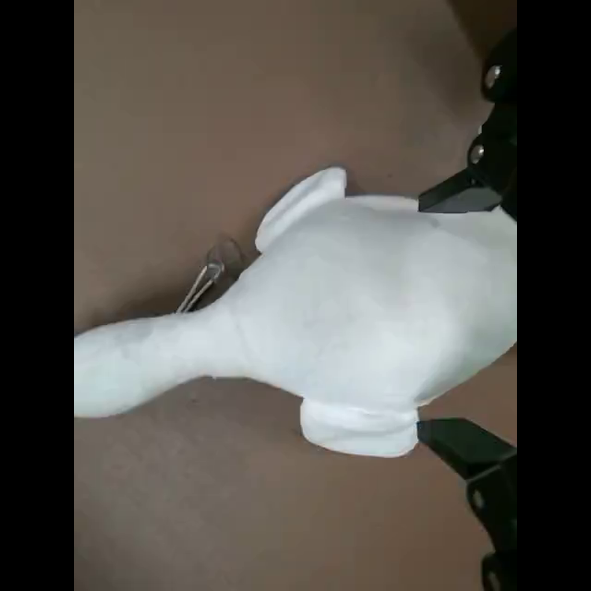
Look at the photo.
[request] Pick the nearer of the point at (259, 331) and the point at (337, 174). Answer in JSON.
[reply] {"value": "point at (259, 331)"}
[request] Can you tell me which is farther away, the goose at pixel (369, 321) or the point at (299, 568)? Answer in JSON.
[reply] {"value": "point at (299, 568)"}
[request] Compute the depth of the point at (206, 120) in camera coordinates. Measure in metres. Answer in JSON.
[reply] {"value_m": 0.213}
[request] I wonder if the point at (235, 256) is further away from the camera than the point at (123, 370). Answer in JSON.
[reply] {"value": true}
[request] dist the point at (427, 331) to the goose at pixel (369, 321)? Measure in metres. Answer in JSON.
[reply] {"value_m": 0.025}
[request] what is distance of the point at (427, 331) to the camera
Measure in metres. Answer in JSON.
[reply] {"value_m": 0.152}
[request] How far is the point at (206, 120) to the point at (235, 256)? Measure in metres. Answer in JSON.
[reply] {"value_m": 0.083}
